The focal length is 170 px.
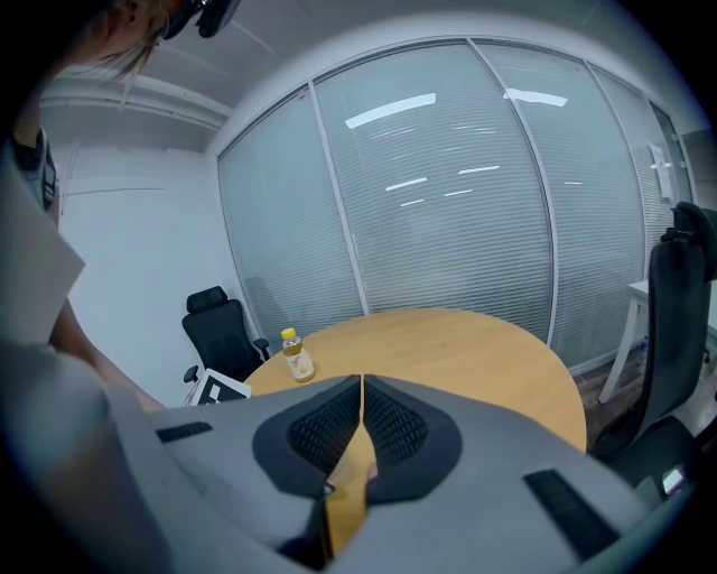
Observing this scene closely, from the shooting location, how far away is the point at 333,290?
3.379ft

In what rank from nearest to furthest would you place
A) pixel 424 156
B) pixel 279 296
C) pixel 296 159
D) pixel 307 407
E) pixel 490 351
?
pixel 307 407
pixel 490 351
pixel 424 156
pixel 296 159
pixel 279 296

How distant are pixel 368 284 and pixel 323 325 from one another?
1.439 feet

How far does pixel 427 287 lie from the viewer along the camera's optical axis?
85.8 centimetres

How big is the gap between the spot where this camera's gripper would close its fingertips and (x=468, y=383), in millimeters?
377

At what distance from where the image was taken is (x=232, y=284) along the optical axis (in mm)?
1291

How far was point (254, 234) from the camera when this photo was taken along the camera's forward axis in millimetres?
1106

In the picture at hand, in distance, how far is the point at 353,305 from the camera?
1016mm

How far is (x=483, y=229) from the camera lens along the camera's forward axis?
27.33 inches

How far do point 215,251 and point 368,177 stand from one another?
1.452m

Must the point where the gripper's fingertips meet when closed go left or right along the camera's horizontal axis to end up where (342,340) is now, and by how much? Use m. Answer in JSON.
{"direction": "left", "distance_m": 0.078}

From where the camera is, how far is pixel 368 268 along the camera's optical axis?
3.056 feet

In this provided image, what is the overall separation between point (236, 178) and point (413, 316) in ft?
5.376

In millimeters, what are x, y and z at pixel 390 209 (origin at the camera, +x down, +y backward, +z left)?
(-417, -810, -146)

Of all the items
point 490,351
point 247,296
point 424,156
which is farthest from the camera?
point 247,296

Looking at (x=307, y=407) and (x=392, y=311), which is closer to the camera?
(x=307, y=407)

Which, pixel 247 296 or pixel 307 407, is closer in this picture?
pixel 307 407

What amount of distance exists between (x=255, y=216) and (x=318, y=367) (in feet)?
3.740

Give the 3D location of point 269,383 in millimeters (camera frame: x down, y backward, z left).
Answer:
(318, -494, 315)

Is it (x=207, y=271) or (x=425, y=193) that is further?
(x=207, y=271)

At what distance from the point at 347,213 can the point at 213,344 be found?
1.409m

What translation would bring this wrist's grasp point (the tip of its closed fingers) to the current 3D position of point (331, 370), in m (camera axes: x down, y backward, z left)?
(0.207, -0.412, 0.093)

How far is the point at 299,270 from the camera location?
1.066 meters

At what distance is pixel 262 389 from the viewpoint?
467 mm

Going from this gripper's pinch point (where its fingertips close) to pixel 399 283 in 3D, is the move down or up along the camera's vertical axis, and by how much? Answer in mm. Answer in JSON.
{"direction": "up", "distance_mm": 94}

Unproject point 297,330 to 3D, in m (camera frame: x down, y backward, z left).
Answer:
(0.296, -1.211, 0.483)

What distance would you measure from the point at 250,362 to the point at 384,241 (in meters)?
1.435
